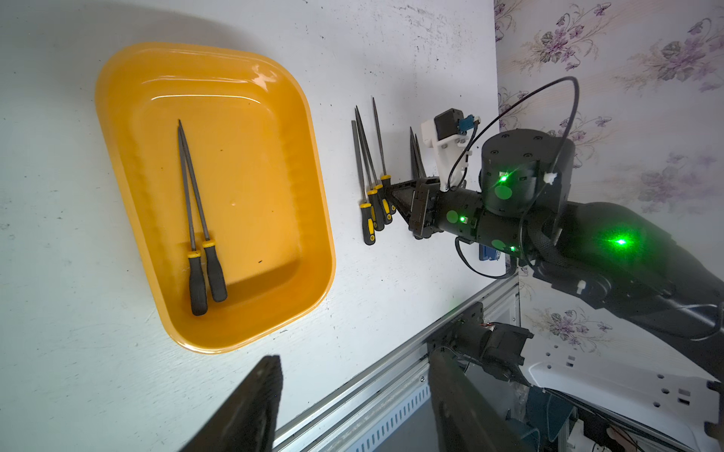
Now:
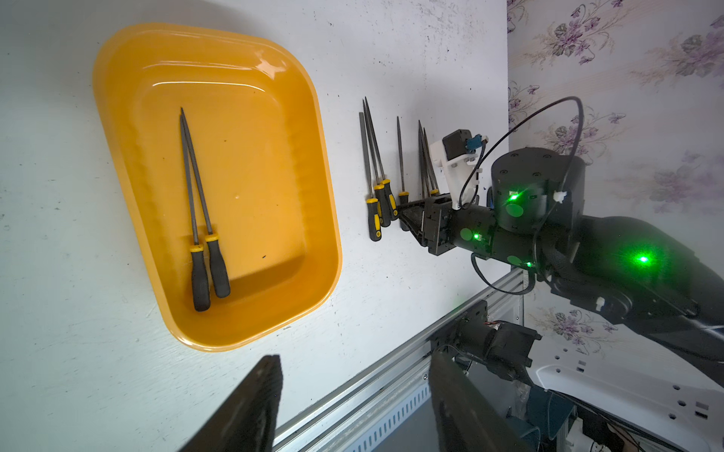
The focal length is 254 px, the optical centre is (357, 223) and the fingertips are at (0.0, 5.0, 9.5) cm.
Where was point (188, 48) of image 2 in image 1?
[186, 64]
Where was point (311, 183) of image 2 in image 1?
[305, 190]
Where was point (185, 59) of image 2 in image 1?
[183, 74]
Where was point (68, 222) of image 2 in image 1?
[70, 231]
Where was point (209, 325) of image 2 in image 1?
[207, 328]
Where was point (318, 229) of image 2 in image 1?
[312, 234]
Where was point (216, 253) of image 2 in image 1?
[213, 258]
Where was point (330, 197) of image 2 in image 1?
[323, 203]
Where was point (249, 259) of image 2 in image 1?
[246, 264]
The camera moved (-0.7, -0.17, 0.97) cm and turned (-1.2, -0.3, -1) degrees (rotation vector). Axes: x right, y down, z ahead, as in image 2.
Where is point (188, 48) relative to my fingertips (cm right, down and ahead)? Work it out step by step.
Match in image 1: (186, 64)
Lens distortion: small
Corrected for the turn = (186, 64) rotated by (1.2, 0.3, 1) degrees = (188, 54)
Parallax in y = 54 - 48 = 6 px, too small to triangulate
Estimated depth ~ 20.5 cm
Right of the camera ~ -13.6 cm
Down from the camera ~ -13.3 cm
Offset = (right, down, depth) - fingertips = (-13.6, -13.3, 20.5) - (0.0, 5.0, 9.5) = (-13.6, -18.3, 11.0) cm
Would closing now pinch that exact spot? no
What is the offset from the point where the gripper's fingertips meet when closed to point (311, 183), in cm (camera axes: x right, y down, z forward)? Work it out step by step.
Match in image 1: (305, 190)
Lens distortion: small
Corrected for the turn = (305, 190) rotated by (1.2, 0.3, 1) degrees = (307, 184)
Parallax in x = 307 - 311 = -4 px, too small to triangulate
Estimated depth ~ 29.2 cm
Right of the camera ~ -5.3 cm
Down from the camera ~ -4.3 cm
Offset = (right, down, depth) - fingertips = (-5.3, -4.3, 29.2) - (0.0, 5.0, 9.5) = (-5.3, -9.3, 19.7) cm
Would closing now pinch that exact spot? no
